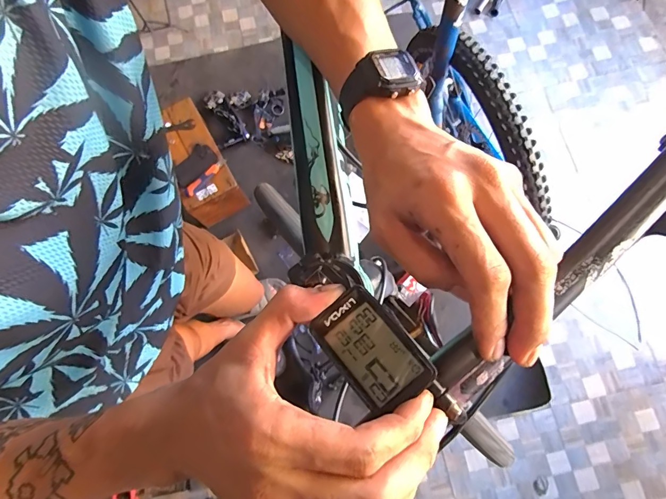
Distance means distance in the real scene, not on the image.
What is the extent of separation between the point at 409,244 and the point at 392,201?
0.028 metres

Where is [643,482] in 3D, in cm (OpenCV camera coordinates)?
(101.7, 76.4, 125.2)

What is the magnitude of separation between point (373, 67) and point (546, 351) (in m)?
1.427

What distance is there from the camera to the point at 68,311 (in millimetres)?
292

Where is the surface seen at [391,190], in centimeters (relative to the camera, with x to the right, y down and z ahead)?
(3.3, -3.3, 21.5)

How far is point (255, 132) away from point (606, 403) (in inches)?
65.02

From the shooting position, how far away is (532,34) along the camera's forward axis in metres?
1.759

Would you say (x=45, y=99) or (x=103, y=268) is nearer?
(x=45, y=99)

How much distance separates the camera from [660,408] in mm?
1308

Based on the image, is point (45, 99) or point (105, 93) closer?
point (45, 99)

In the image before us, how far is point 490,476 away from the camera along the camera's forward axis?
1273 mm

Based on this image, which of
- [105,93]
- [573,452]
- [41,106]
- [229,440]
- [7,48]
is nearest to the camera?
[229,440]

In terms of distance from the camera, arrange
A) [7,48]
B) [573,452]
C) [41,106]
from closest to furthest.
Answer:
[7,48] → [41,106] → [573,452]

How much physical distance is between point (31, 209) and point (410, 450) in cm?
26.7

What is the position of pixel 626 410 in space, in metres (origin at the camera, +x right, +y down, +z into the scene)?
(1.004, 0.550, 1.308)

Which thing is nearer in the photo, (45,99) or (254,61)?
(45,99)

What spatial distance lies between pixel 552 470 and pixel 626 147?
4.558ft

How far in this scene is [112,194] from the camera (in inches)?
12.53

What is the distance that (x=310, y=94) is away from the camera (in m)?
0.321

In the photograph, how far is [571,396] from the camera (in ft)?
4.359

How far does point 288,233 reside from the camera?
55.2 cm

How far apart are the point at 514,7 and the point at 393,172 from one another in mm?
2066

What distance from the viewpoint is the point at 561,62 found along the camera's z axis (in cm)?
170.8
